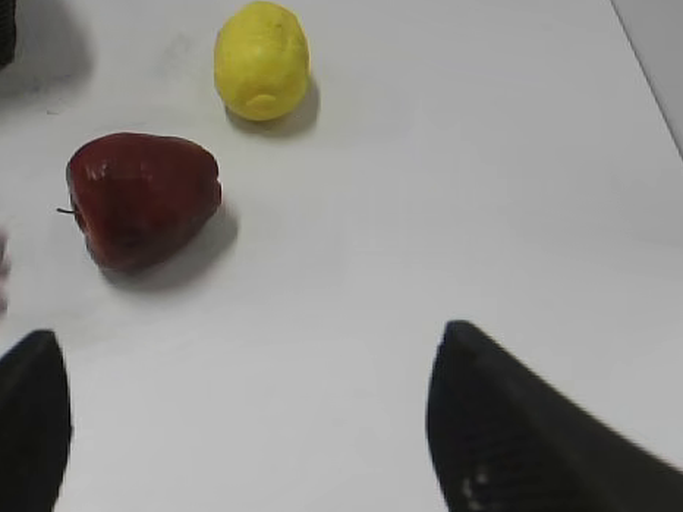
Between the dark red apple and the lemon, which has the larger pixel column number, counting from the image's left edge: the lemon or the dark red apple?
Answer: The lemon.
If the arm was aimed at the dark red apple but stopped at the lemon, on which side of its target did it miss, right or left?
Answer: Right.
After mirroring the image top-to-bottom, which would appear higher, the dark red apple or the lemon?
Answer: The dark red apple.
